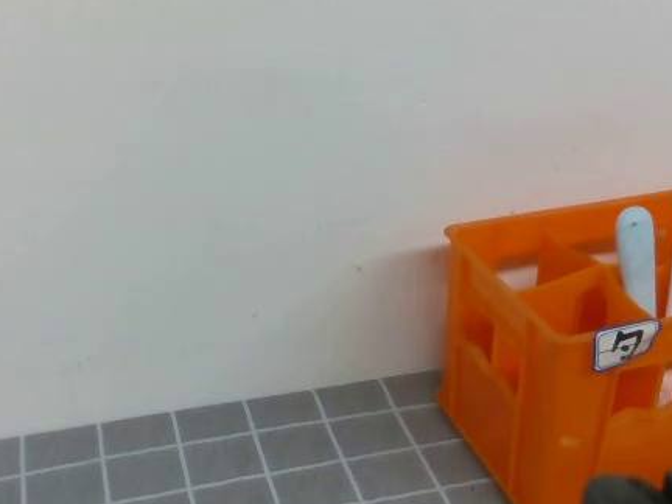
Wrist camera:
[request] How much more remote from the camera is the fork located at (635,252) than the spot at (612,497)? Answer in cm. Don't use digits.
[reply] Forty-six centimetres.
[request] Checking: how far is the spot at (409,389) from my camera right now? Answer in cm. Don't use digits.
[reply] Sixty-six centimetres.
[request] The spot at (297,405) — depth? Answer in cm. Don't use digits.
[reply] Sixty-five centimetres.
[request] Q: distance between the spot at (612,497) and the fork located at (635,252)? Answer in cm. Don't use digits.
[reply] Forty-nine centimetres.
